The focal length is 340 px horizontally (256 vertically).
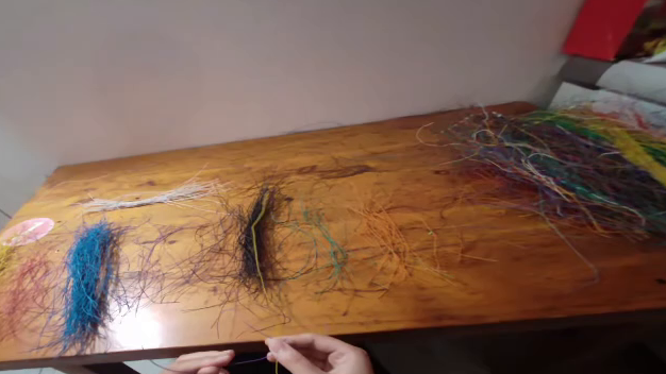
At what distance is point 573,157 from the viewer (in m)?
0.572

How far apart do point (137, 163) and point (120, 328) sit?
0.590 meters

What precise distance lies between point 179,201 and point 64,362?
0.400 m

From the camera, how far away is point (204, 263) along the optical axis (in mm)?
458

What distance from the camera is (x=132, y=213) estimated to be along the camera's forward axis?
0.575m

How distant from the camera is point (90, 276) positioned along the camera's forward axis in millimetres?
390

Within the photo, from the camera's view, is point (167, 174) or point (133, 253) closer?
point (133, 253)

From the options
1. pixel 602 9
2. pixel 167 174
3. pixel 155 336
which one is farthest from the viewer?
pixel 602 9

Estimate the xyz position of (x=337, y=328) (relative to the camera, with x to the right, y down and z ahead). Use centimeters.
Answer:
(0.8, 21.2, 37.1)

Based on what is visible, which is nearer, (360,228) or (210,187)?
(360,228)

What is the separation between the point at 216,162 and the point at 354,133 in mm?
343

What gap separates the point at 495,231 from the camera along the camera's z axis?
54.4cm

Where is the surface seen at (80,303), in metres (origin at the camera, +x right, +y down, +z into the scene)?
(-0.330, 0.200, 0.354)

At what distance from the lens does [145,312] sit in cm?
36.9

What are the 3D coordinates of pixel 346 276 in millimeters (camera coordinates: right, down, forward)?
(18, 156, 447)

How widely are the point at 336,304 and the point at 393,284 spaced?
81mm

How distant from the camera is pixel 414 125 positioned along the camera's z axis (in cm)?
90.7

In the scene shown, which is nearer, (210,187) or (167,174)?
(210,187)

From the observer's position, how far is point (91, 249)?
0.436 m

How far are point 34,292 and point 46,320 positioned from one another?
86 millimetres

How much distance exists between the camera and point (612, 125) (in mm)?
651

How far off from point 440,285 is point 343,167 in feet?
1.237

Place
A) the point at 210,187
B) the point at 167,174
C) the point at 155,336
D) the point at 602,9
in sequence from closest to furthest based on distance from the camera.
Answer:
the point at 155,336
the point at 210,187
the point at 167,174
the point at 602,9
